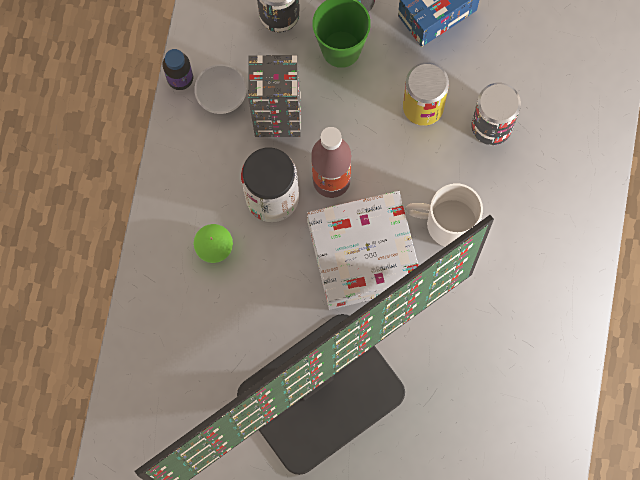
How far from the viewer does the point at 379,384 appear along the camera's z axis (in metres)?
2.407

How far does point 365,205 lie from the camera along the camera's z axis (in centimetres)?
241.3

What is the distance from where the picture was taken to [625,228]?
3.330 meters

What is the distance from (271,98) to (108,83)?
1.169m

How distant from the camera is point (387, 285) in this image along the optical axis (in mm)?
2383

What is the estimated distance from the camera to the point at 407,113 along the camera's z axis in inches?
98.05

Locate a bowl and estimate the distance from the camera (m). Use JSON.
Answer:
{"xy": [220, 89], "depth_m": 2.526}

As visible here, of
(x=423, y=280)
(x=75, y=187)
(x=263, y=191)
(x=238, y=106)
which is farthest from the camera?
(x=75, y=187)

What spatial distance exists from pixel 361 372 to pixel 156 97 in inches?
21.82

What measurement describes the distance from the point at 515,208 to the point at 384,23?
0.371 meters

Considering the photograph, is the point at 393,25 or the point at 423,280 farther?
the point at 393,25

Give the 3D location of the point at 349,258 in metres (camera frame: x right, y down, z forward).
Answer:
(0.045, 0.028, 2.394)

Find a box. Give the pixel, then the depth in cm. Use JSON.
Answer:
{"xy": [361, 247], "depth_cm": 239.7}

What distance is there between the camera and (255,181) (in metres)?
2.343

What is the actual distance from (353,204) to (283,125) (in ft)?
0.554

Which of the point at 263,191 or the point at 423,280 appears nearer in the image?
the point at 423,280

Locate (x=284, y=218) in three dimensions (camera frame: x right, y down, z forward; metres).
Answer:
(-0.056, -0.034, 2.469)

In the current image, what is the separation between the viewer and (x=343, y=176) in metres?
2.387

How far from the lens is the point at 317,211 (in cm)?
241.1
